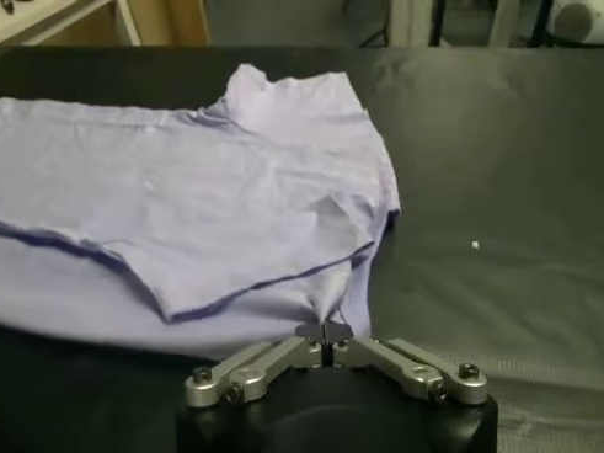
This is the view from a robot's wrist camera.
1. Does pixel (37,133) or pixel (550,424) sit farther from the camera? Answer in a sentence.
Ranking pixel (37,133) and pixel (550,424) by depth, the farther comes out as pixel (37,133).
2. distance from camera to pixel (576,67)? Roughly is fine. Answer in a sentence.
Pixel (576,67) has a depth from the camera of 50 cm.
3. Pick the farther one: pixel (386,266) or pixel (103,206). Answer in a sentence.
When pixel (386,266) and pixel (103,206) are compared by camera distance, the farther is pixel (103,206).
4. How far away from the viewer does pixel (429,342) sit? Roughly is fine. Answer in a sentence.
The distance from the camera to pixel (429,342) is 26 cm.
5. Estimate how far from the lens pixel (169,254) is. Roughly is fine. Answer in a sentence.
The z-distance from the camera to pixel (169,254) is 30 cm.
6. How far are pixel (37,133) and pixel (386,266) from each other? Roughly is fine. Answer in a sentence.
The distance from pixel (37,133) to pixel (386,266) is 44 cm.
